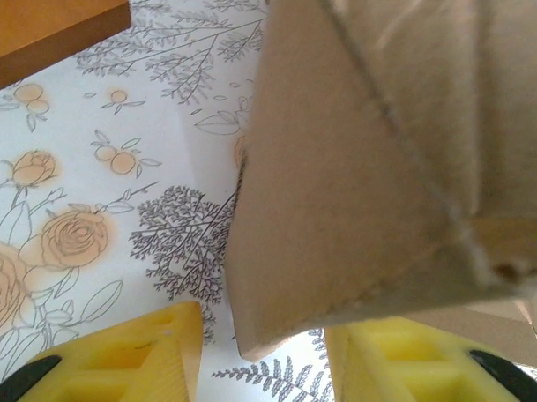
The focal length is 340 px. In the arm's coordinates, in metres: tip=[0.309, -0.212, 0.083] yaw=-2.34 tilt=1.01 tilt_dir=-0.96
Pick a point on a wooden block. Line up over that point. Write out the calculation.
Wooden block: pixel (32, 23)
Going straight down, the gripper lands at: (222, 344)
Error right in the picture ≈ -0.109 m
Error up in the picture ≈ 0.144 m
Picture right, in the arm's axes = (cos(yaw), sin(yaw)) = (cos(-2.34), sin(-2.34)) = (-0.696, -0.718)
Picture up, in the arm's axes = (-sin(yaw), cos(yaw)) = (0.718, -0.696)
Move = error right × picture right + error up × picture up = -0.109 × (-0.696, -0.718) + 0.144 × (0.718, -0.696) = (0.179, -0.022) m
New position = tip + move = (0.309, -0.212) + (0.179, -0.022) = (0.488, -0.234) m
Length of the move = √(0.179² + (-0.022)²) = 0.180 m
Lined up before moving (within 0.02 m)? 0.180 ≥ 0.02, so no
